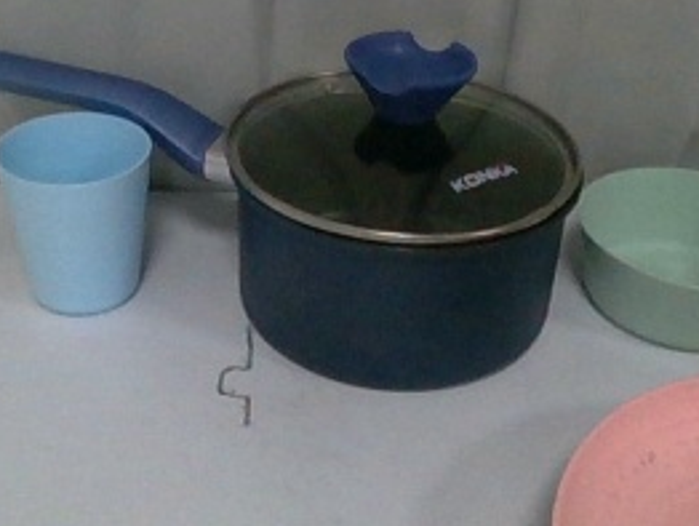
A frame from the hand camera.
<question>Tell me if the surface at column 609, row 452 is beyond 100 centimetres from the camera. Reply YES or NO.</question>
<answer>NO</answer>
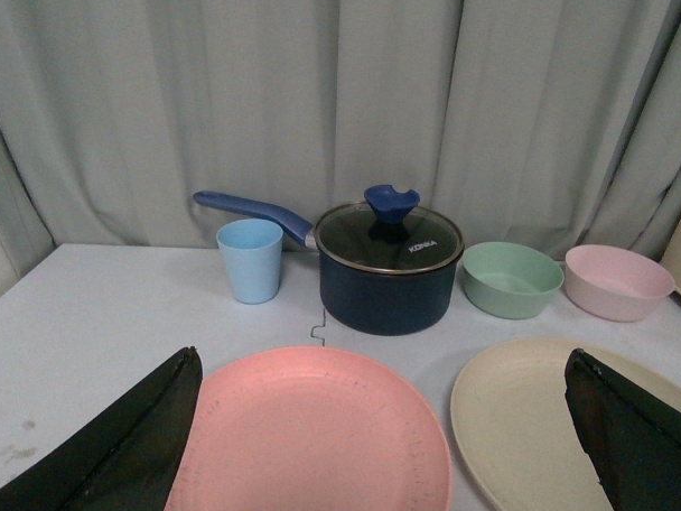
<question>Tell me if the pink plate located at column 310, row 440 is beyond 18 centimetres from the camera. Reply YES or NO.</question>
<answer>YES</answer>
